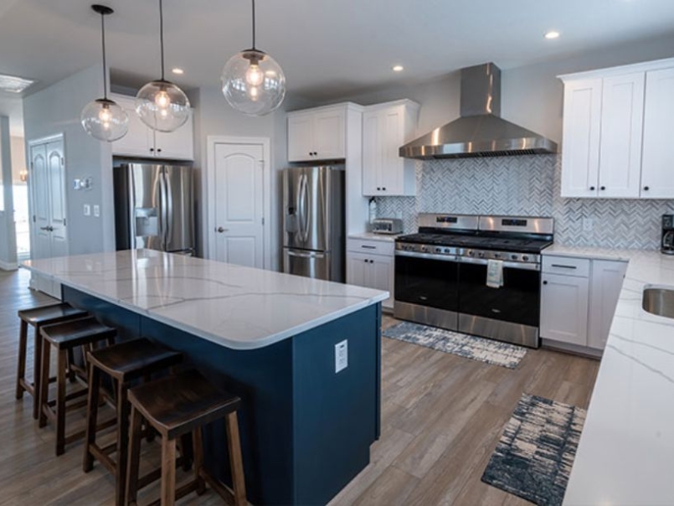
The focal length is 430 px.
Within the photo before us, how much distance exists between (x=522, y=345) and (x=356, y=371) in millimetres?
2356

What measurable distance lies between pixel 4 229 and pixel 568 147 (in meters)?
8.83

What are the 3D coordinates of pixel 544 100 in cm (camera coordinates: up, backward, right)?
(145, -400, 197)

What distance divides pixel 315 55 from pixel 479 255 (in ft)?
7.73

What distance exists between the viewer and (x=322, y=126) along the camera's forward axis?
16.8ft

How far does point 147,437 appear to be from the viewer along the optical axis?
2.40 meters

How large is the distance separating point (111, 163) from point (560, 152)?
447cm

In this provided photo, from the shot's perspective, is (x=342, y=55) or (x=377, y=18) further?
(x=342, y=55)

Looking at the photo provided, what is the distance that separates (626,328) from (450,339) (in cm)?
258

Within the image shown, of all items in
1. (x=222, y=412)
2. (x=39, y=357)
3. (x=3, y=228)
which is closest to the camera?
(x=222, y=412)

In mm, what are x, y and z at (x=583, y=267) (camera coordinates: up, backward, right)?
(-118, -3396, 1999)

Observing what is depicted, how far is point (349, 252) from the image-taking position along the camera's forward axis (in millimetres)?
4999

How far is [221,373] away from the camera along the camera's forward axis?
1.98m

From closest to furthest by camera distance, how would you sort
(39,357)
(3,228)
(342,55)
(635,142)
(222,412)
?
(222,412) < (39,357) < (635,142) < (342,55) < (3,228)

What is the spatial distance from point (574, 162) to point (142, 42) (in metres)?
3.80

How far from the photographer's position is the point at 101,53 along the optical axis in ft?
13.3

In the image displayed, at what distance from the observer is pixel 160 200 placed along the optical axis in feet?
15.6

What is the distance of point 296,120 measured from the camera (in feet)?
17.7

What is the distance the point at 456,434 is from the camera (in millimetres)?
2413

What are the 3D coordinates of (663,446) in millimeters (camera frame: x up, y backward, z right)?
(-345, -743, 584)

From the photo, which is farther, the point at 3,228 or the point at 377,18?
the point at 3,228

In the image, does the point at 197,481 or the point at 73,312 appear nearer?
the point at 197,481

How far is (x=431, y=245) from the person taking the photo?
4187mm
